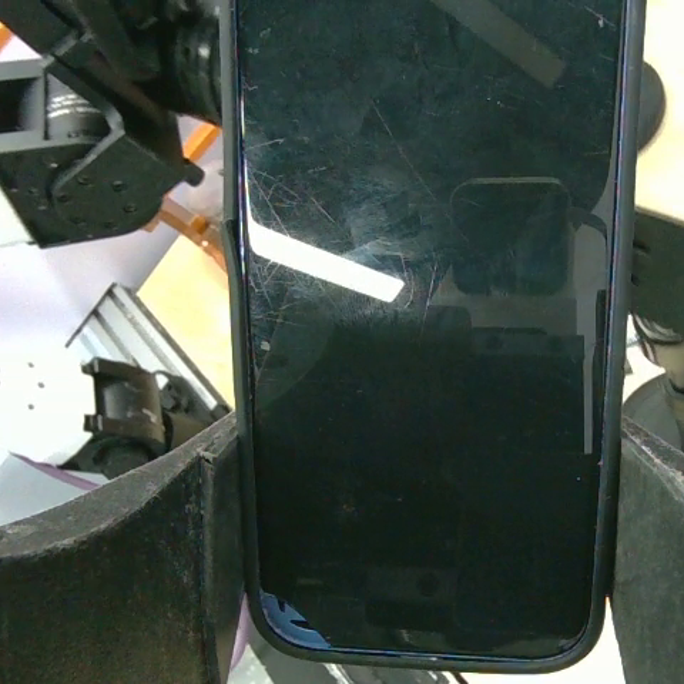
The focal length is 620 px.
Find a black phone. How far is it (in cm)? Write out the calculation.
Position in the image: (432, 148)
Edges: (237, 335), (623, 335)
Size in pixels = 623 - 237 = 386 px
Physical size: about 6.8 cm
Depth = focal length * physical size / size in pixels = 620 * 6.8 / 386 = 10.9 cm
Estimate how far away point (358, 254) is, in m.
0.106
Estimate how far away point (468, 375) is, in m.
0.112
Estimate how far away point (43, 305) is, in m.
0.703
